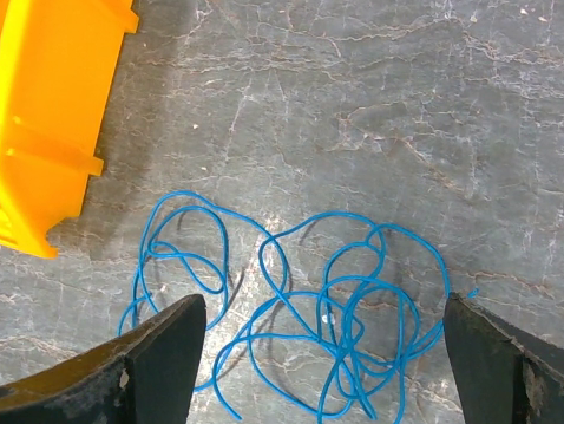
Query: Does the yellow plastic bin @ (41, 72) appear on the left or right relative to the tool tip?
Result: Left
Query: Forward gap along the approach axis between gripper tips and the yellow plastic bin @ (41, 72), in inches?
Result: Around 5.2in
